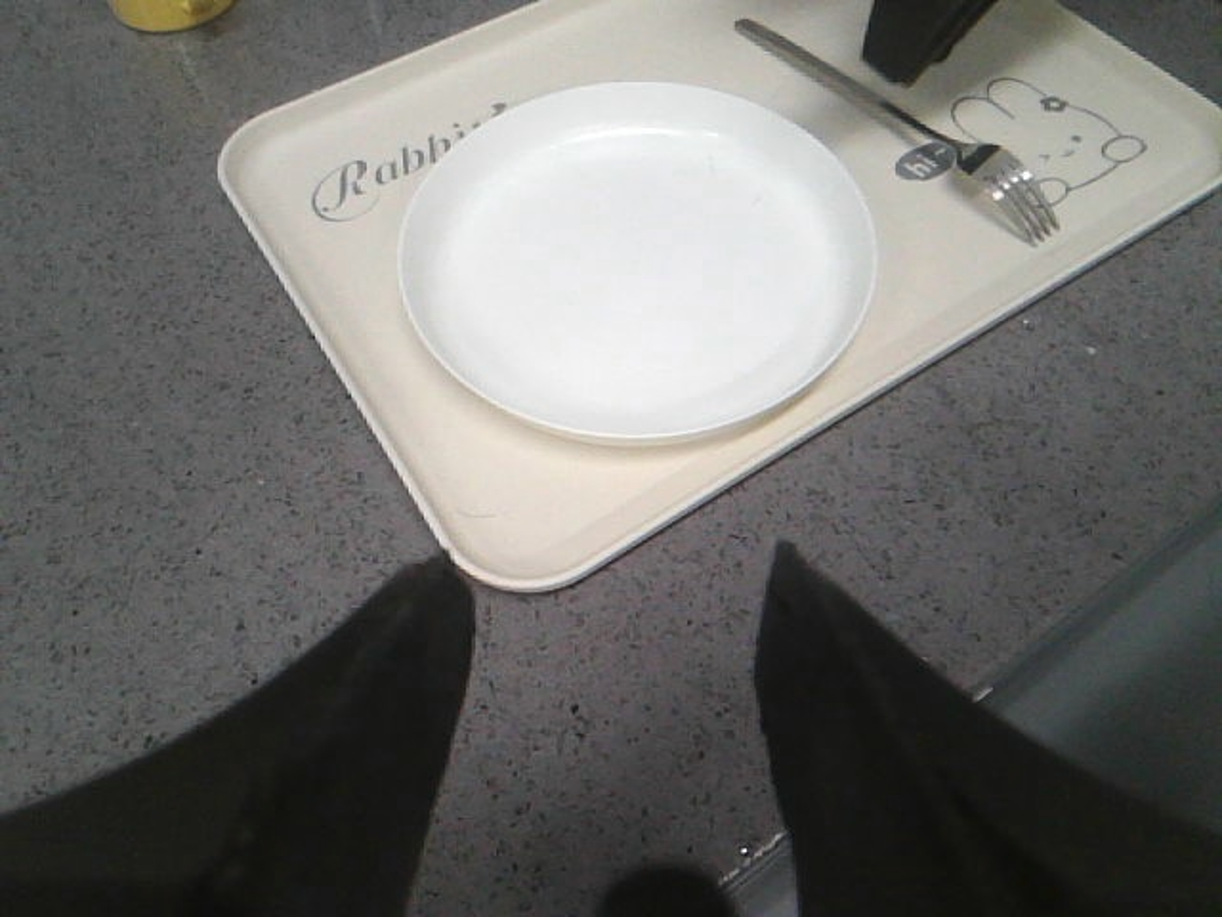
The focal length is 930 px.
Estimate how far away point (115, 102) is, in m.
0.45
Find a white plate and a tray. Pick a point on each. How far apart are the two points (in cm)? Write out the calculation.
White plate: pixel (638, 258), depth ≈ 37.7 cm
Tray: pixel (531, 507), depth ≈ 31.9 cm
Gap across the image ≈ 10.2 cm
Depth gap = 37.7 − 31.9 = 5.8 cm
Straight-line distance = √(gap across the image² + depth gap²) = √(10.2² + 5.8²) = 11.7 cm
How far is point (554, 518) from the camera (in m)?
0.32
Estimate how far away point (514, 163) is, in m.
0.40
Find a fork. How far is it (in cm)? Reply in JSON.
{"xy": [990, 163], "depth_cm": 38.9}
